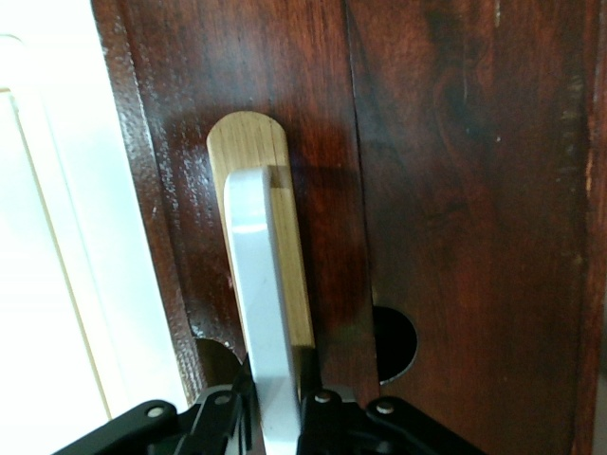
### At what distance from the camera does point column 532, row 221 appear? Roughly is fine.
0.16 meters from the camera.

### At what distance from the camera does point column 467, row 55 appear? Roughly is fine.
0.14 meters from the camera.

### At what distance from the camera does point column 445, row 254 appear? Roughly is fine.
0.16 meters from the camera.

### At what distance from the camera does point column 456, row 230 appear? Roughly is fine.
0.16 meters from the camera.

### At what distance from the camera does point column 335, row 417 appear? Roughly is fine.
0.10 meters from the camera.

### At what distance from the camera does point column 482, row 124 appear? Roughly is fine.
0.15 meters from the camera.

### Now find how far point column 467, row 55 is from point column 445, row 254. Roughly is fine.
Just about 0.08 meters.

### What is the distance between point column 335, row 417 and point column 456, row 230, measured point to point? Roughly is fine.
Around 0.10 meters.

